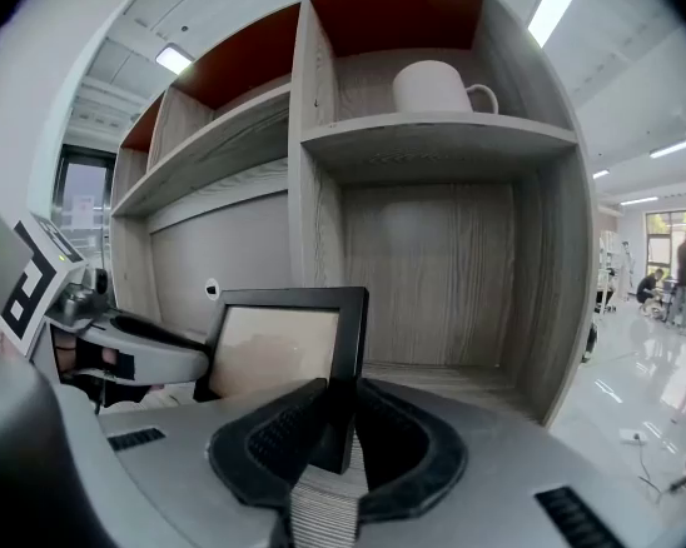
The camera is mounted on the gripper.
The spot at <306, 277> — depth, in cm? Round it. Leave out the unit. 15
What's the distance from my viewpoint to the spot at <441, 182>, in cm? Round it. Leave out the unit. 22
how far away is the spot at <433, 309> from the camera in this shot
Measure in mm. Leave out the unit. 247
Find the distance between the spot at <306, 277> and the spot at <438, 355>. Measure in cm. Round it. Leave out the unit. 23
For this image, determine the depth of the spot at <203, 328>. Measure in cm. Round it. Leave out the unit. 39
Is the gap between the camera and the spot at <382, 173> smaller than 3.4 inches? No.
